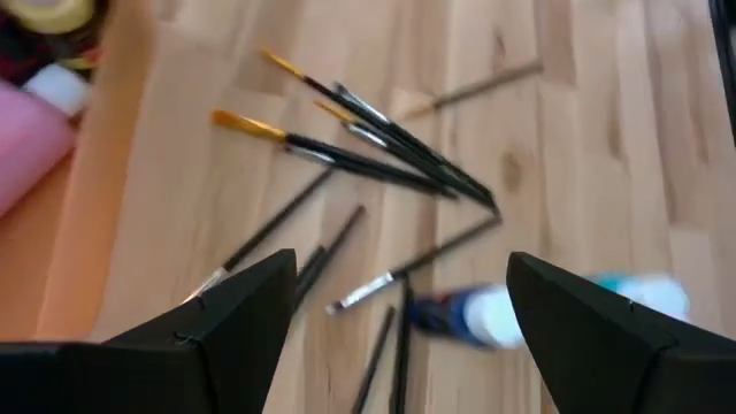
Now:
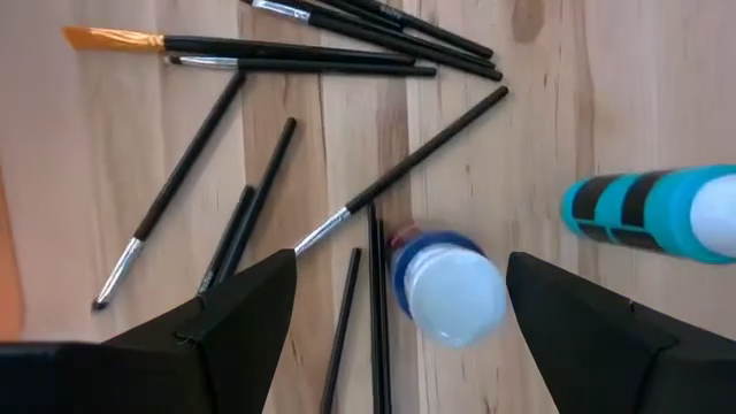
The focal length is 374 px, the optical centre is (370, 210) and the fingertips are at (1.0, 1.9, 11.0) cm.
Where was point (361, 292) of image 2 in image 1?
[390, 344]
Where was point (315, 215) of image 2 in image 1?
[364, 278]
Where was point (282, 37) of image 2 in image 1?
[360, 150]
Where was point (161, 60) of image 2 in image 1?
[274, 145]
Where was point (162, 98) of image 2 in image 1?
[269, 170]
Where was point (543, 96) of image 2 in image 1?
[521, 226]
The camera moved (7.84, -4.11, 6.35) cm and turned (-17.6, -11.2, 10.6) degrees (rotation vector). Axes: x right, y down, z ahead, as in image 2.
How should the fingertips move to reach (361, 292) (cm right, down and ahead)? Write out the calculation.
In image 1: (390, 344)
Lens distortion: small
Corrected for the turn = (390, 344) rotated by (17.6, 11.2, -10.6) degrees = (475, 214)
Disparity in x = 475 − 361 = 114 px
Pixels from centre = 475 − 370 = 105 px
Depth = (focal length × move right − pixels from centre × move ahead) ÷ disparity = (374 × 7.84 − 105 × 6.35) ÷ 114 = (2932.16 − 666.75) ÷ 114 = 2265.41 ÷ 114 = 19.9 cm
Right of the camera = (x − centre x) × depth ÷ focal length = (361 − 370) × 19.9 ÷ 374 = -0.5 cm
Down from the camera = (y − centre y) × depth ÷ focal length = (292 − 210) × 19.9 ÷ 374 = 4.4 cm
Offset = (right, down, depth) − fingertips = (-0.5, 4.4, 19.9) − (1.0, 1.9, 11.0) = (-1.5, 2.5, 8.9) cm
Between the fingers? no
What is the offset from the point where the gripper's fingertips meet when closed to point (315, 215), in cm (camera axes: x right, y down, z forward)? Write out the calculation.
In image 1: (364, 278)
Lens distortion: small
Corrected for the turn = (364, 278) rotated by (17.6, 11.2, -10.6) degrees = (440, 156)
Disparity in x = 440 − 315 = 125 px
Pixels from centre = 440 − 370 = 70 px
Depth = (focal length × move right − pixels from centre × move ahead) ÷ disparity = (374 × 7.84 − 70 × 6.35) ÷ 125 = (2932.16 − 444.5) ÷ 125 = 2487.66 ÷ 125 = 19.9 cm
Right of the camera = (x − centre x) × depth ÷ focal length = (315 − 370) × 19.9 ÷ 374 = -2.9 cm
Down from the camera = (y − centre y) × depth ÷ focal length = (215 − 210) × 19.9 ÷ 374 = 0.3 cm
Offset = (right, down, depth) − fingertips = (-2.9, 0.3, 19.9) − (1.0, 1.9, 11.0) = (-3.9, -1.6, 8.9) cm
Between the fingers? no
